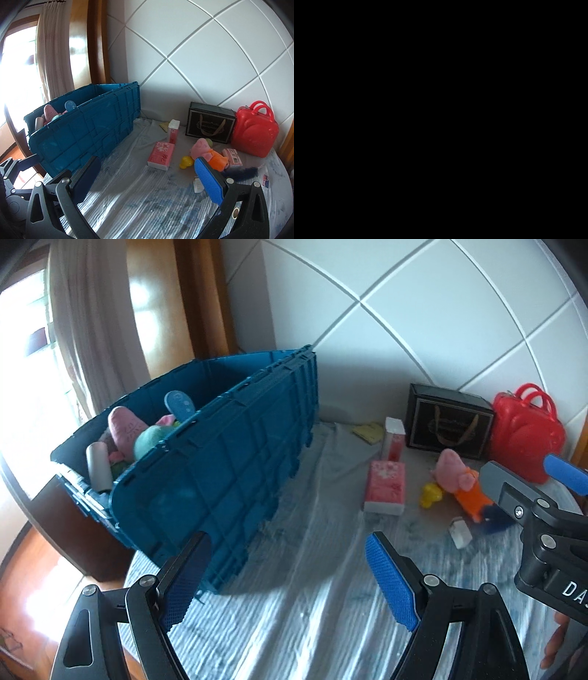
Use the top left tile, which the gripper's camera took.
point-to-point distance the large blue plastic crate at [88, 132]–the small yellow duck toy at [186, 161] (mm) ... 390
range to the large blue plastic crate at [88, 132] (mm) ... 340
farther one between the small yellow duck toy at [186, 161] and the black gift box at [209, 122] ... black gift box
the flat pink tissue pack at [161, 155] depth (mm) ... 451
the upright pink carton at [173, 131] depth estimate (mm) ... 527
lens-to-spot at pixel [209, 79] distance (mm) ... 547
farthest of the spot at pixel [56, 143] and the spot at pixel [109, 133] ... spot at pixel [109, 133]
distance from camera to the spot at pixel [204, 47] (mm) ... 464
